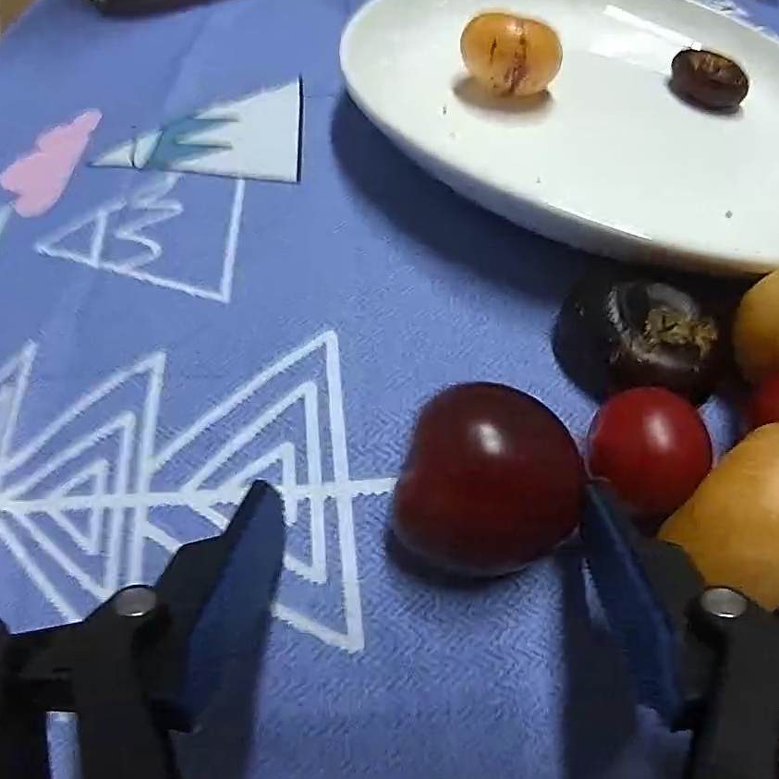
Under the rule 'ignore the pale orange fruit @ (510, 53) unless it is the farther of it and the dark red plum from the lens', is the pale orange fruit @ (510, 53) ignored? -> no
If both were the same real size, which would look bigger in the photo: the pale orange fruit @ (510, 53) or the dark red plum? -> the dark red plum
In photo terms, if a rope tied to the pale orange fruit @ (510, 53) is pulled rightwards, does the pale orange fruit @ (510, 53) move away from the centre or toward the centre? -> away from the centre
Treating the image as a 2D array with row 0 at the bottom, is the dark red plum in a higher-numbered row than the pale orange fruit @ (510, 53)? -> no
